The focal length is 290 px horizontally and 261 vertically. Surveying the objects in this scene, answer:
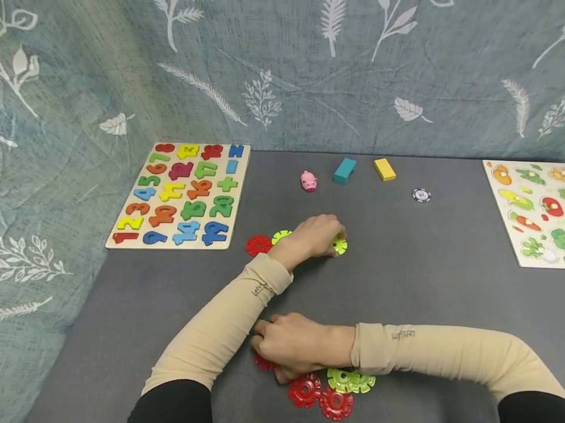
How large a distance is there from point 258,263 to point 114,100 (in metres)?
0.427

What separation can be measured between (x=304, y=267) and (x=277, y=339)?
0.173 metres

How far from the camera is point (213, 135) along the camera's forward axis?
27.18 inches

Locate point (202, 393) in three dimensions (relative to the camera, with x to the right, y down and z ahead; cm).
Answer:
(-8.4, 21.9, 33.4)

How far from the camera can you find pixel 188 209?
0.609 m

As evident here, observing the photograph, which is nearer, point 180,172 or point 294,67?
point 294,67

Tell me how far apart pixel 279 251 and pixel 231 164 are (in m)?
0.324

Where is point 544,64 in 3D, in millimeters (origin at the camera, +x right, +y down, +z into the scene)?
(460, -291, 449)

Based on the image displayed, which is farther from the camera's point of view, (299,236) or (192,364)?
(299,236)

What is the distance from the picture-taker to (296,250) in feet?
1.387

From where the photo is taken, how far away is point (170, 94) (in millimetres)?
604

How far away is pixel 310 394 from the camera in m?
0.418

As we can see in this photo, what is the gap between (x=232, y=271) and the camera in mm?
547

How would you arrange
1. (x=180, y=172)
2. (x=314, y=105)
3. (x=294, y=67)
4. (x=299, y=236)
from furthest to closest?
1. (x=180, y=172)
2. (x=314, y=105)
3. (x=294, y=67)
4. (x=299, y=236)

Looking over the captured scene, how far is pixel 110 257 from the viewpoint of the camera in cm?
57.8

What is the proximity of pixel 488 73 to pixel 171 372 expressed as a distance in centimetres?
70.1

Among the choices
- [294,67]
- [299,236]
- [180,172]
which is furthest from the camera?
[180,172]

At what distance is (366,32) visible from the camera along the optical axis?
1.491ft

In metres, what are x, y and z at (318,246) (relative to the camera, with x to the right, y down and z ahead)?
(0.056, 0.059, 0.445)

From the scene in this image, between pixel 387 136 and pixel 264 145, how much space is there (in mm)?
285

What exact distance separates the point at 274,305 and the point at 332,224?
7.21 inches

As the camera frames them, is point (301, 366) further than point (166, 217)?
No

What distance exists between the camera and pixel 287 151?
69.7cm
